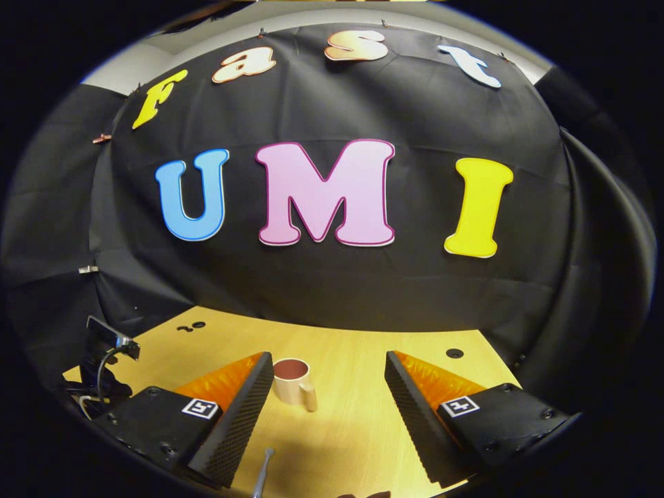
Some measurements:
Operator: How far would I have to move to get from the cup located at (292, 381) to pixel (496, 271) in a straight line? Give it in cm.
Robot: 63.1 centimetres
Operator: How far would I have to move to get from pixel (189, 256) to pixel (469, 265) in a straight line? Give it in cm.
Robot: 90.4 centimetres
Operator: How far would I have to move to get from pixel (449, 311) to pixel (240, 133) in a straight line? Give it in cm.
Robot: 88.0 centimetres
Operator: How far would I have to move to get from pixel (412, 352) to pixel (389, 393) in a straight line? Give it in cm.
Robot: 18.1 centimetres
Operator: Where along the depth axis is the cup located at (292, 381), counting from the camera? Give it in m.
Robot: 0.327 metres
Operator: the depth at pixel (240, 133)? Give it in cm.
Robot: 53.6 centimetres
